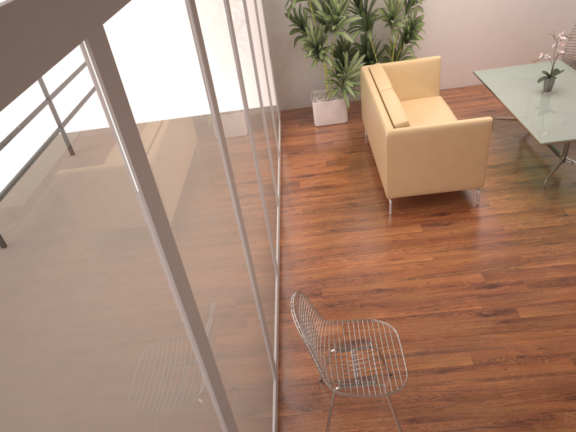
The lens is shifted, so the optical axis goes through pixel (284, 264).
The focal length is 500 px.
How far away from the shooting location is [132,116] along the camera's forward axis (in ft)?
3.55

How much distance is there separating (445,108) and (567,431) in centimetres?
354

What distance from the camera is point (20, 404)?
612 millimetres

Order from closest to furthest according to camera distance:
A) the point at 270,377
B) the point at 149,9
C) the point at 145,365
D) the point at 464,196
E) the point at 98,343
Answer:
the point at 98,343 → the point at 145,365 → the point at 149,9 → the point at 270,377 → the point at 464,196

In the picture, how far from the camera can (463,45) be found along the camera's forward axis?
6350mm

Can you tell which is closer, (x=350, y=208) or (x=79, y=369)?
(x=79, y=369)

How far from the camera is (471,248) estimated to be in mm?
4017

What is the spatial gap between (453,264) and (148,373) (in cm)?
330

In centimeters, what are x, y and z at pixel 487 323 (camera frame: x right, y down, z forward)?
(138, 40, 338)

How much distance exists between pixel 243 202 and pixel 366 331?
56.3 inches

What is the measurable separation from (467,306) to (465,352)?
0.43 metres

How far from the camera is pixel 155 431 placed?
3.42ft

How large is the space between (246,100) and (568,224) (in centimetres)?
286

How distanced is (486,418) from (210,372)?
199 centimetres

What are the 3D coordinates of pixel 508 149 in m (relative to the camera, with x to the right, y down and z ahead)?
(2.34, -1.19, 5.19)

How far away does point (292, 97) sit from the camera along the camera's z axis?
22.2 feet

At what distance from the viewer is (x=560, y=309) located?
11.1 feet

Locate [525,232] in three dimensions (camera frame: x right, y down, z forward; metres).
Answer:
(1.98, -0.26, 4.09)

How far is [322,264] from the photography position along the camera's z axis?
4113 mm

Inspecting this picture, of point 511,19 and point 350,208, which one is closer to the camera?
point 350,208

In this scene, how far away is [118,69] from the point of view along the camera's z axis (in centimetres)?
105

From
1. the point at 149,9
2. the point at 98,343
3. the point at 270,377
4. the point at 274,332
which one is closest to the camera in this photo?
the point at 98,343

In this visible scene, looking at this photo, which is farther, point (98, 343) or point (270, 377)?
point (270, 377)
